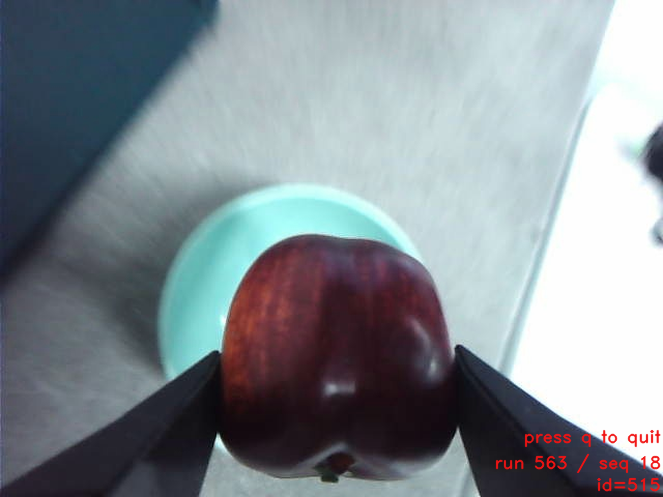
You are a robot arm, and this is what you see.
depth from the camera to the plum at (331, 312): 104 millimeters.
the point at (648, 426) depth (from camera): 316 millimeters.
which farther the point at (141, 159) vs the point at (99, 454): The point at (141, 159).
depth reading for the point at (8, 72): 239 millimeters.
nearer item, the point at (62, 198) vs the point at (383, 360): The point at (383, 360).
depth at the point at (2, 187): 224 millimeters.
